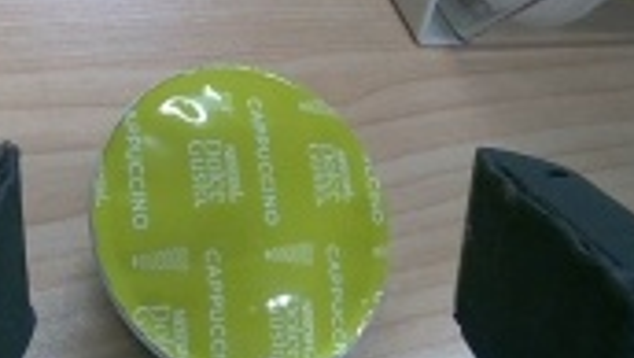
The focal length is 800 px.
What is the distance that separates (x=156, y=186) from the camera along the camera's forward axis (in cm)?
12.2

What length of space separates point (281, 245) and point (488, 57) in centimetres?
12.7

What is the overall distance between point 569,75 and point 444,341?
0.106 m

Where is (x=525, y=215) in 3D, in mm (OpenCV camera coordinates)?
(24, 5, 99)

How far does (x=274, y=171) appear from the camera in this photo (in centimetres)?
13.3

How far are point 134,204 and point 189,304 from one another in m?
0.017

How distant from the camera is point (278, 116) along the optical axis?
13.7 centimetres

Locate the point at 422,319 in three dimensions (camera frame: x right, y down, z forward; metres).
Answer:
(0.021, 0.030, 0.172)

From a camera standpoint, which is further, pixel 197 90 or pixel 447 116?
pixel 447 116

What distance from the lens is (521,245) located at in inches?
3.94

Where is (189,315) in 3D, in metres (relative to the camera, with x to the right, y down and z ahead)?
(-0.020, 0.021, 0.120)

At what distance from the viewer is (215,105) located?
13.2 centimetres

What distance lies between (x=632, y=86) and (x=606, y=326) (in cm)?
18.0

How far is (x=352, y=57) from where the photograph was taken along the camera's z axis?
0.717ft

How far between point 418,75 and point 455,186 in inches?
1.46

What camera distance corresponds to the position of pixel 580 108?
234mm

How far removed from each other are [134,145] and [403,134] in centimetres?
9.7

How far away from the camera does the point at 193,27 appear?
20.7cm

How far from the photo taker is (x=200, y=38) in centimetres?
20.5
